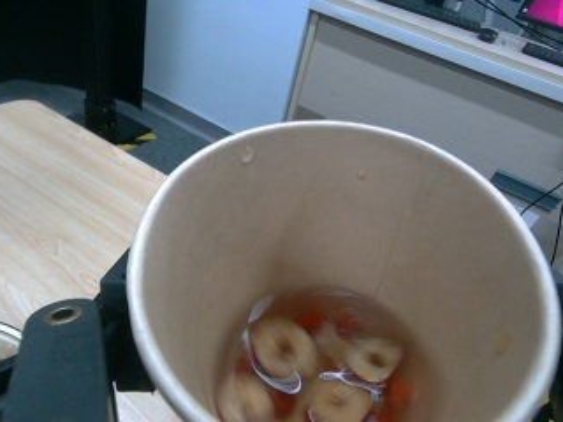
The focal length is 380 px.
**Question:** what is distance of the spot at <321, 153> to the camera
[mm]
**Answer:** Approximately 108mm.

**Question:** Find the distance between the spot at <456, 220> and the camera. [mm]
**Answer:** 91mm, roughly.

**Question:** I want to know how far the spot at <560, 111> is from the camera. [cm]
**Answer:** Its depth is about 111.9cm.

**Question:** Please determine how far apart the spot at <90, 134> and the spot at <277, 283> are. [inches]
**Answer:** It's about 21.3in.

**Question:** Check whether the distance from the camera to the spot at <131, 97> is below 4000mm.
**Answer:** Yes.

